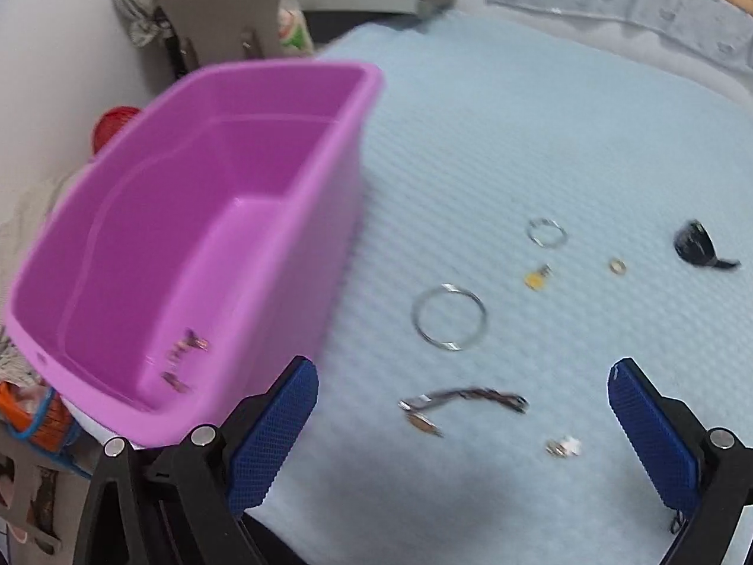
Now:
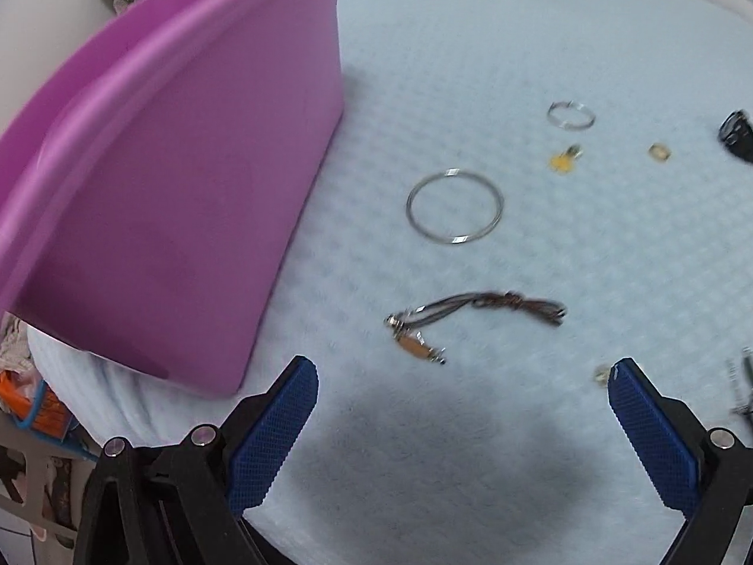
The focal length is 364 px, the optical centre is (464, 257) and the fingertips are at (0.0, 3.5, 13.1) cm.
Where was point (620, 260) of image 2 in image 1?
[572, 362]
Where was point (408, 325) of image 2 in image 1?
[417, 409]
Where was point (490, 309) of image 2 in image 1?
[474, 400]
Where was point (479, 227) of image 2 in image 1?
[468, 336]
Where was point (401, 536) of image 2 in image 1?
[409, 554]
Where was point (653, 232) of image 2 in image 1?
[601, 339]
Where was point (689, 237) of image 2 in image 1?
[632, 341]
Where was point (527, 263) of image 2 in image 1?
[501, 366]
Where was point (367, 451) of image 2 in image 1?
[385, 492]
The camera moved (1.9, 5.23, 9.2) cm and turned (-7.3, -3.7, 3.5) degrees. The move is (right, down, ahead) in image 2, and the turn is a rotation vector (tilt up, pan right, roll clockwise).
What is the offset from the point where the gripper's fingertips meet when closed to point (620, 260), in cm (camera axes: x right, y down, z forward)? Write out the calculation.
In image 1: (572, 362)
Lens distortion: too large to triangulate
Depth by eye ≈ 25.4 cm
Right of the camera ≈ 11.6 cm
Down from the camera ≈ 0.2 cm
Offset = (right, down, depth) - fingertips = (11.6, 0.2, 25.4) - (0.0, 3.5, 13.1) = (11.6, -3.3, 12.3) cm
Would the fingertips close on that exact spot? no
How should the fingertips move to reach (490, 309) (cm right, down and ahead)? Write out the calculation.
In image 1: (474, 400)
Lens distortion: too large to triangulate
Depth by eye ≈ 22.9 cm
Right of the camera = (x - centre x) * depth / focal length = (490 - 464) * 22.9 / 364 = 1.6 cm
Down from the camera = (y - centre y) * depth / focal length = (309 - 257) * 22.9 / 364 = 3.3 cm
Offset = (right, down, depth) - fingertips = (1.6, 3.3, 22.9) - (0.0, 3.5, 13.1) = (1.6, -0.2, 9.8) cm
Would the fingertips close on that exact spot? no
